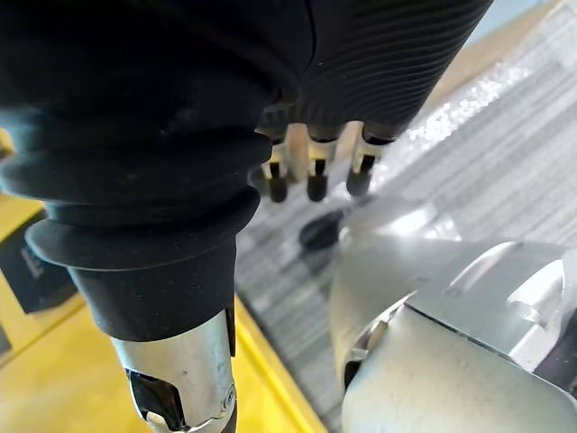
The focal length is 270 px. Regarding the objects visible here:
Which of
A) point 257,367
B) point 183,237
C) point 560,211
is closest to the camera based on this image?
point 183,237

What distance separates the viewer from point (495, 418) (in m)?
0.064

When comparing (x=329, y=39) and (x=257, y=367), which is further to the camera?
(x=257, y=367)

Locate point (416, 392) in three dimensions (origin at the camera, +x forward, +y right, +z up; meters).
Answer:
(0.084, 0.041, -0.051)

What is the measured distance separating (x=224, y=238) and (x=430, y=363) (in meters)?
0.076

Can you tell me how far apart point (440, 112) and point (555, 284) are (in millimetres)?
597

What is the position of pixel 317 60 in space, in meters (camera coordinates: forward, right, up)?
(0.069, 0.009, 0.042)

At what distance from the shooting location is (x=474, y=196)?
1.827 ft

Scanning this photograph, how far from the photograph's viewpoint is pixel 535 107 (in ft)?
1.788

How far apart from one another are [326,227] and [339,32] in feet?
1.763

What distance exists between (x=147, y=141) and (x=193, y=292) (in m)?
0.034

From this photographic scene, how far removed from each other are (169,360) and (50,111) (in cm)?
5.5

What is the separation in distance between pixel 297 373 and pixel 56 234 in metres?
0.617

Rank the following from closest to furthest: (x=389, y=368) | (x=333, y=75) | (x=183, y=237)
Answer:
(x=183, y=237) → (x=333, y=75) → (x=389, y=368)

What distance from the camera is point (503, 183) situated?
55.4cm

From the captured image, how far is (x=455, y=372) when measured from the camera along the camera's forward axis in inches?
3.11

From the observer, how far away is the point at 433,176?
0.565 meters

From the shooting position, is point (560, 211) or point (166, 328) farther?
point (560, 211)

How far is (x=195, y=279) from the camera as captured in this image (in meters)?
0.062

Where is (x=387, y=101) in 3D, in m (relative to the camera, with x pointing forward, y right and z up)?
(0.087, 0.034, 0.040)

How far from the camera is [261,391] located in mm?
399

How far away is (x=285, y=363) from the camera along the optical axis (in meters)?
0.583

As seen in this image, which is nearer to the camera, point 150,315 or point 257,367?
point 150,315
